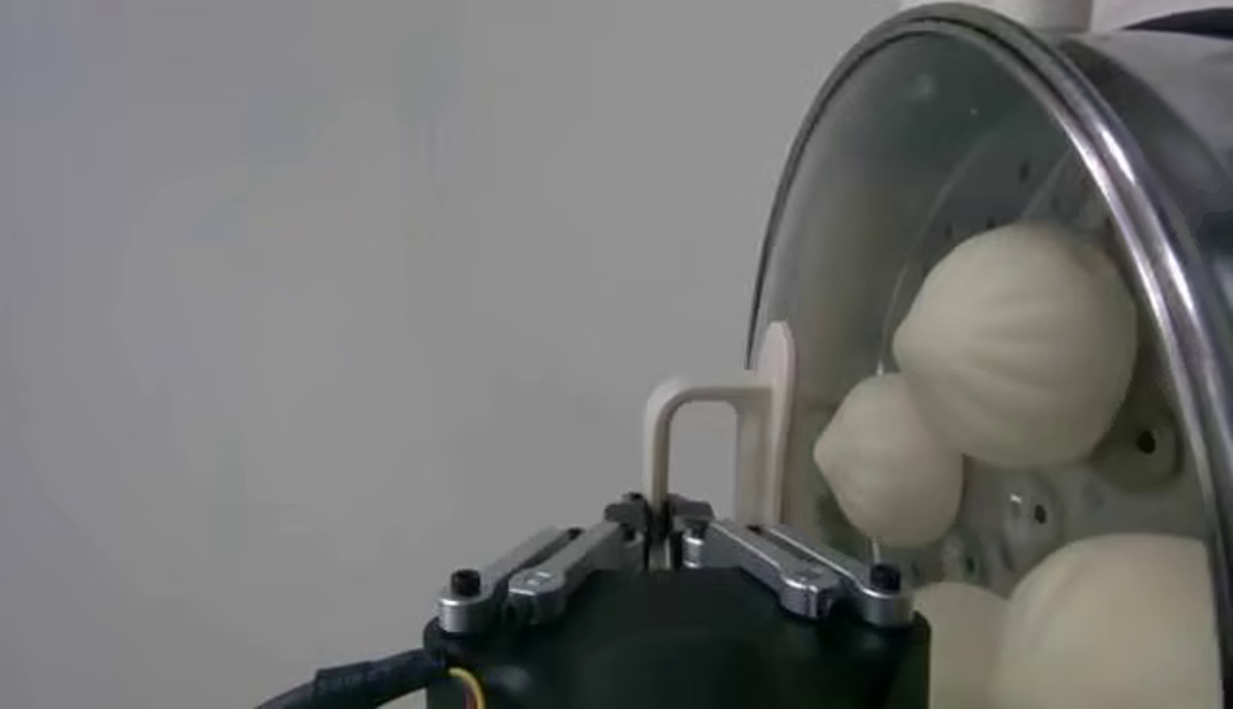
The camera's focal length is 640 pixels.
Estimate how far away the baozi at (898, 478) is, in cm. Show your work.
Actual size ~ 6.6 cm
Edge pixels: (843, 405), (940, 534)
Size in the image = sqrt((940 - 843)**2 + (534 - 405)**2) = 161 px
Depth = focal length * actual size / size in the image = 640 * 6.6 / 161 = 26.2 cm
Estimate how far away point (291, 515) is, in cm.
58.5
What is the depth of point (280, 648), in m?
0.610
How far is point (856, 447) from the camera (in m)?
0.271
